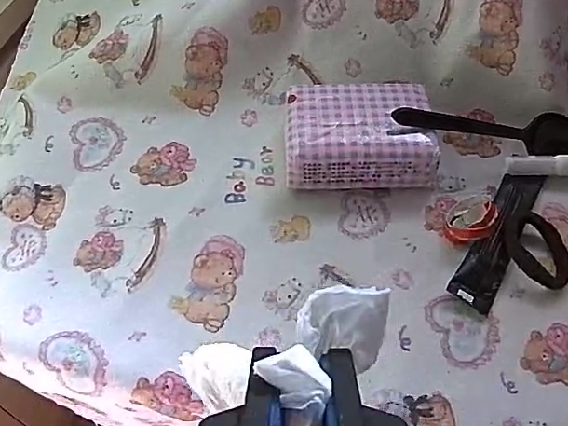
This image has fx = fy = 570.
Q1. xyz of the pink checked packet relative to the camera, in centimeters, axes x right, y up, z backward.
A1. (2.2, 3.4, -26.4)

